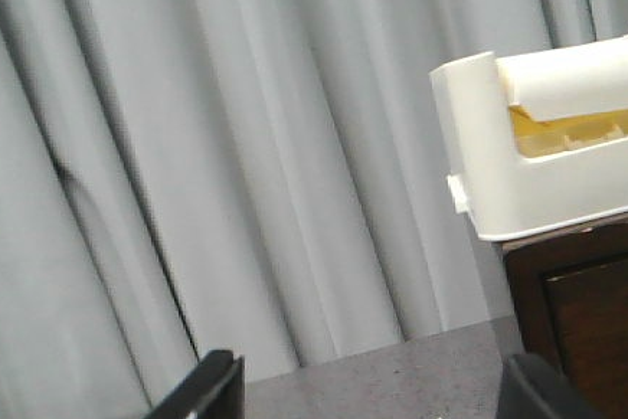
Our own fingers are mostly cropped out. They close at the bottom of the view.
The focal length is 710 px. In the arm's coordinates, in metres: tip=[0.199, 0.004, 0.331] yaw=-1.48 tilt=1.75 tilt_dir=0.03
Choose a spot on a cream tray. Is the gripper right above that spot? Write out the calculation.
Cream tray: at (601, 141)
Going straight down, the gripper lands: below the picture
Error right in the picture ≈ 0.096 m
Error up in the picture ≈ 0.163 m
Picture right, in the arm's axes = (cos(yaw), sin(yaw)) = (cos(-1.48), sin(-1.48)) = (0.091, -0.996)
Picture up, in the arm's axes = (-sin(yaw), cos(yaw)) = (0.996, 0.091)
Move = error right × picture right + error up × picture up = 0.096 × (0.091, -0.996) + 0.163 × (0.996, 0.091) = (0.171, -0.081) m
Goal = tip + move = (0.199, 0.004) + (0.171, -0.081) = (0.370, -0.077) m
Distance to move = √(0.171² + (-0.081)²) = 0.189 m
Lined up (within 0.02 m)? 0.189 ≥ 0.02, so no
